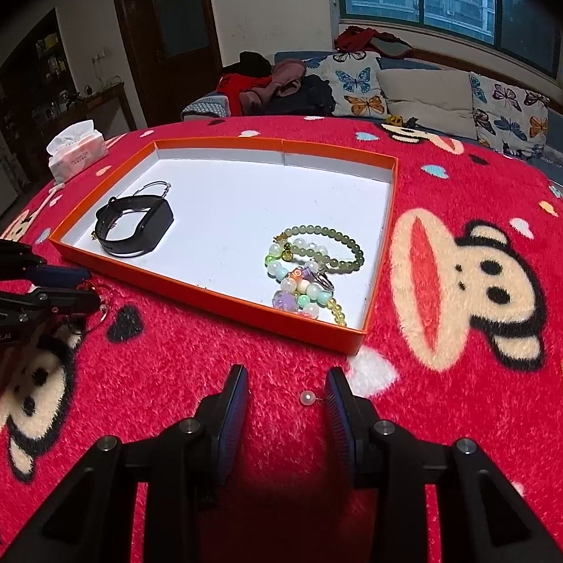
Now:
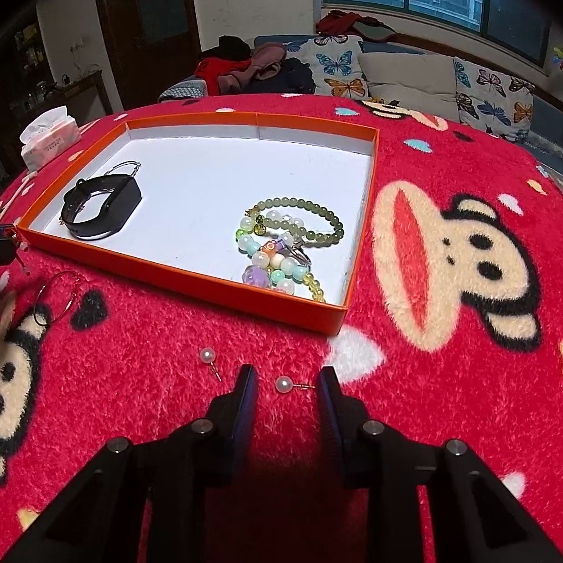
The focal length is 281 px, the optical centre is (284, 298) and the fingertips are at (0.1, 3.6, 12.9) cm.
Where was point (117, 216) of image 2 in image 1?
[151, 236]
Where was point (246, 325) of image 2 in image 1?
[274, 344]
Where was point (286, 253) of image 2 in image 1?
[312, 279]
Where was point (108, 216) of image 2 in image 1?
[142, 236]
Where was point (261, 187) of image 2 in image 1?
[286, 214]
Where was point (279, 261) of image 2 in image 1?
[305, 286]
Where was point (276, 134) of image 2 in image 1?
[300, 161]
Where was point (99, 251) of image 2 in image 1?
[134, 269]
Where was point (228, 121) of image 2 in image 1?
[255, 146]
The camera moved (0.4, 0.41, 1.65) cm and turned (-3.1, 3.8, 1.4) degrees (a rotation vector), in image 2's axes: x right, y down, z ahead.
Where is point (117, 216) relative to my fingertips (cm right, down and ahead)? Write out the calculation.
Match in image 1: (151, 236)
Lens distortion: too large to triangulate
Depth: about 18.2 cm
Right of the camera: about -12.8 cm
Down from the camera: about -6.3 cm
Offset = (right, down, depth) - fingertips = (-12.8, -6.3, 18.2) - (0.1, 3.6, 12.9) = (-12.9, -9.9, 5.3) cm
Between the fingers? no
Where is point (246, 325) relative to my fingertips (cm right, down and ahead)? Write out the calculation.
Match in image 1: (274, 344)
Lens distortion: too large to triangulate
Depth: about 14.5 cm
Right of the camera = (x - centre x) * depth / focal length = (246 - 284) * 14.5 / 281 = -2.0 cm
Down from the camera = (y - centre y) * depth / focal length = (325 - 298) * 14.5 / 281 = 1.4 cm
Offset = (right, down, depth) - fingertips = (-2.0, 1.4, 14.5) - (0.1, 3.6, 12.9) = (-2.1, -2.2, 1.6) cm
Between the fingers? no
